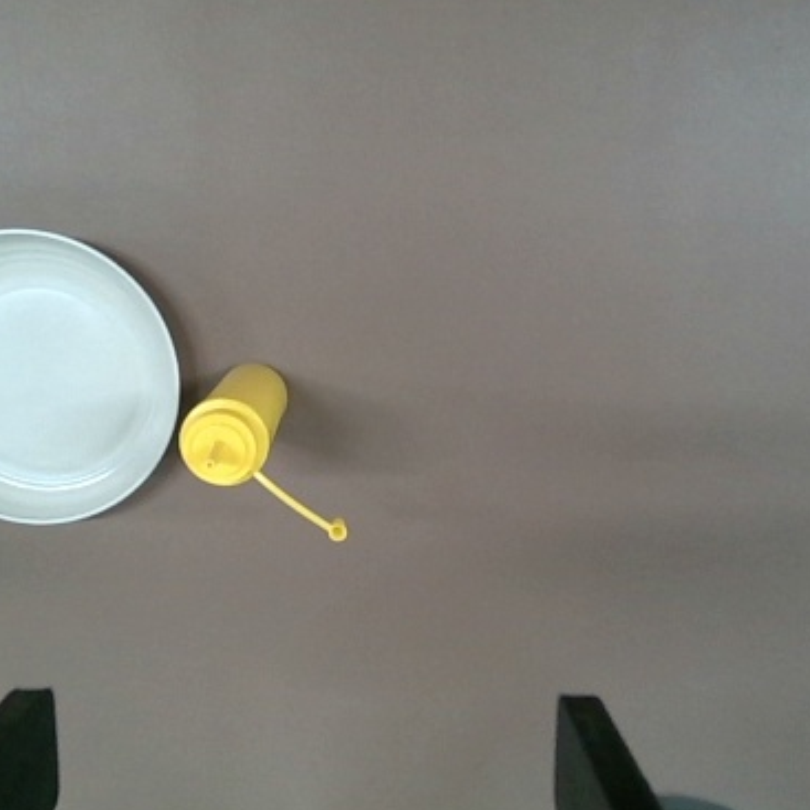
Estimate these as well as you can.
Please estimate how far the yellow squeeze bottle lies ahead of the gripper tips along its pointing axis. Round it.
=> around 28 cm
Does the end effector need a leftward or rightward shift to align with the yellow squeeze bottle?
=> left
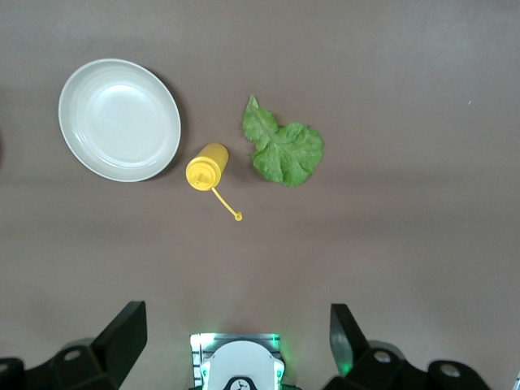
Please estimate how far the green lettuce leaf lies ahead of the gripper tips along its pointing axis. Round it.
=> around 40 cm
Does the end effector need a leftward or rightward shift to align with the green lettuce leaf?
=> right
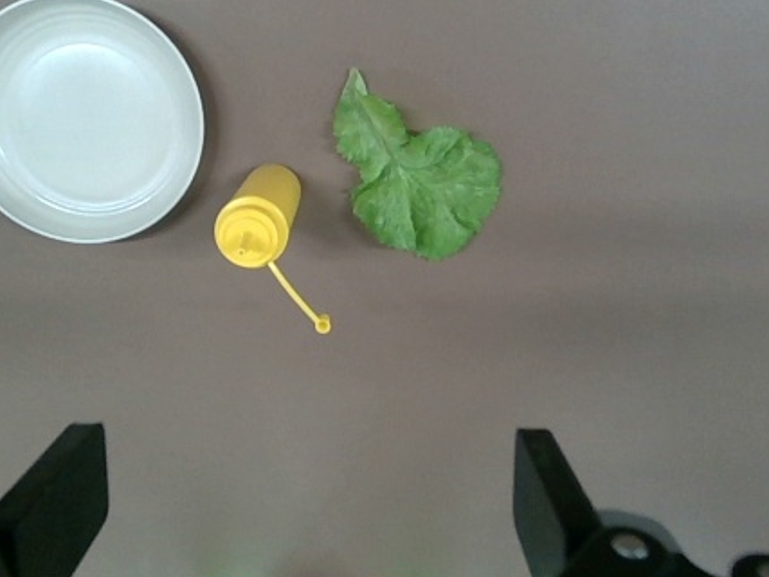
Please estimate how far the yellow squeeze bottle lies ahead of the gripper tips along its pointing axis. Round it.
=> around 27 cm
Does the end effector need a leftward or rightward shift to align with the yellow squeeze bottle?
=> left
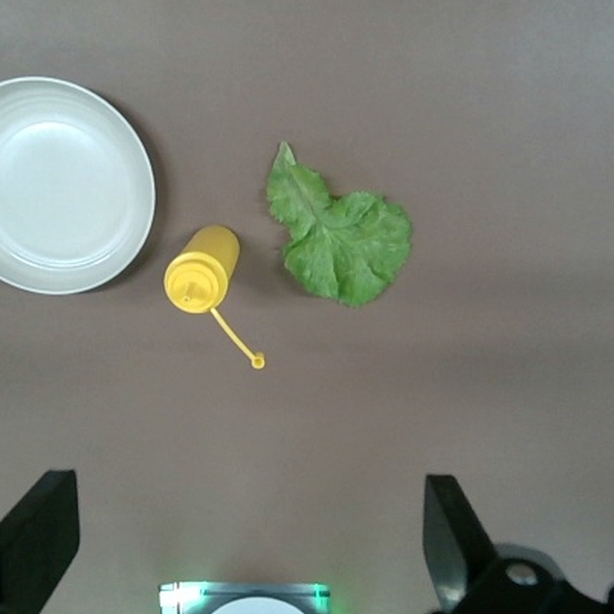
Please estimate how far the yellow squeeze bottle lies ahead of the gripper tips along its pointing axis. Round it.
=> around 27 cm
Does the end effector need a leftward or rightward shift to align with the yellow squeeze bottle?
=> left
